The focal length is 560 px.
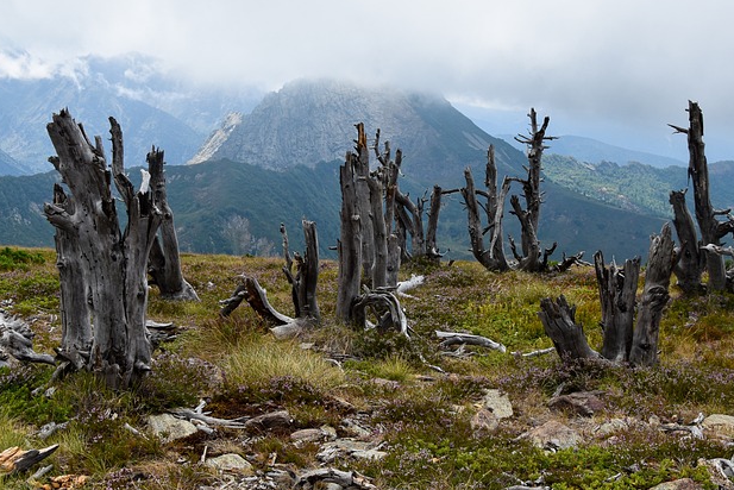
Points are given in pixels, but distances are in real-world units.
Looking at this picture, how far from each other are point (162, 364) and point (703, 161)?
1813 centimetres

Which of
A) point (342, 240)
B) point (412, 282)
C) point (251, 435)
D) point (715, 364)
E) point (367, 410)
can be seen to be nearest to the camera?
point (251, 435)

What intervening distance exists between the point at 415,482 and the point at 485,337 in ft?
31.6

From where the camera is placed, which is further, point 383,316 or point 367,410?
point 383,316

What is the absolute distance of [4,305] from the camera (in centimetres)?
1487

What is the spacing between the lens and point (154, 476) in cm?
518

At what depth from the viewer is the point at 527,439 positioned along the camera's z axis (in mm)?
6553

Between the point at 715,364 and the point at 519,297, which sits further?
the point at 519,297

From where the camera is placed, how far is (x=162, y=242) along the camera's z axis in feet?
62.2

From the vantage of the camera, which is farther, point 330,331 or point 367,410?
point 330,331

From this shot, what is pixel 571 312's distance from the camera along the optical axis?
399 inches

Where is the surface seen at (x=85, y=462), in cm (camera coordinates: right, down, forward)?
(-275, 212, 543)

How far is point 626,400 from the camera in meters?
8.36

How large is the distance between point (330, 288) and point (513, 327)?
24.9ft

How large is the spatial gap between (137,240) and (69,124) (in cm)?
162

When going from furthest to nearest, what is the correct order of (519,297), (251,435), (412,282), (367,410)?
(412,282), (519,297), (367,410), (251,435)

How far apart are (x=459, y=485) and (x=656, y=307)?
7.00 meters

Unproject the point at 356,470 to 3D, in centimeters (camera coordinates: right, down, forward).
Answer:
(-11, 225, 557)

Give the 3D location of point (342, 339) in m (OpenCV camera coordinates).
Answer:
(-0.53, 2.01, 11.87)

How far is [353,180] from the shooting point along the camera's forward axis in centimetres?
1381

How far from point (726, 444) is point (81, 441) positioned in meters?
6.87

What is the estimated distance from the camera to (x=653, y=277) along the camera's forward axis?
10723 mm

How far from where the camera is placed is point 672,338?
1369cm
